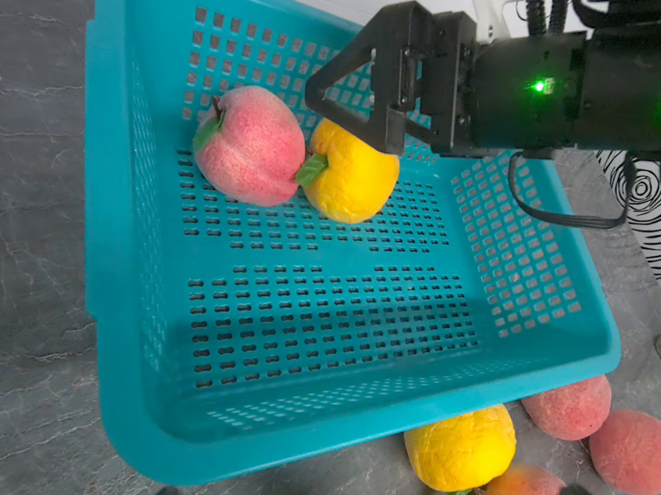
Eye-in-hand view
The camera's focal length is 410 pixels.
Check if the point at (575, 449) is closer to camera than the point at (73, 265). No.
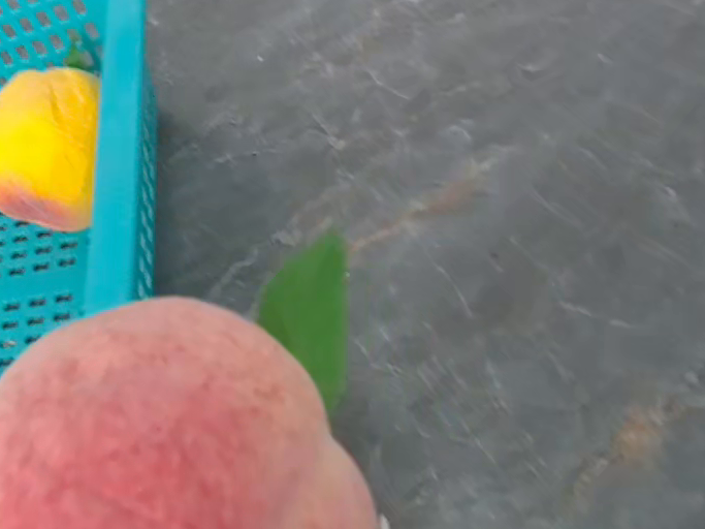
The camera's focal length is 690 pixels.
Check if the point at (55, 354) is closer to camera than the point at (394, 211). Yes.
